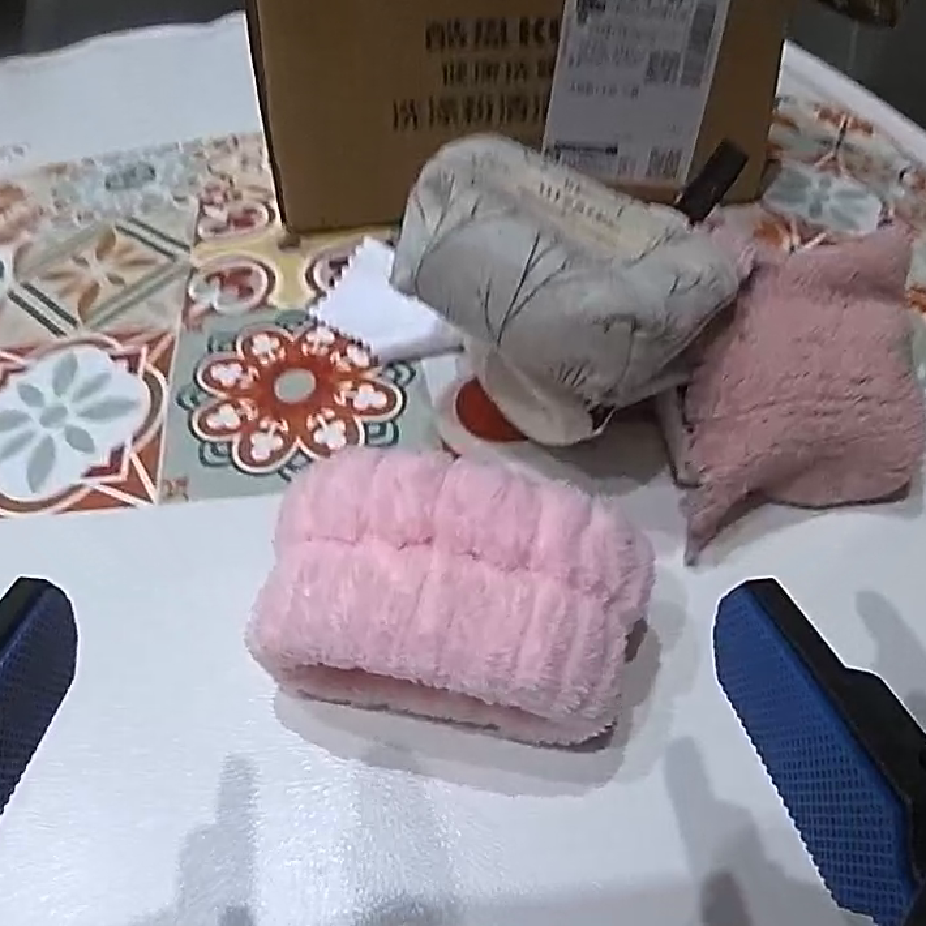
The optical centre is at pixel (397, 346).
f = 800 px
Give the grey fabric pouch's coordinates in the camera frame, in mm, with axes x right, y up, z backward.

(42, 19, -193)

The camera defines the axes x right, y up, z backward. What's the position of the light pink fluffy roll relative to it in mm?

(12, -48, -161)

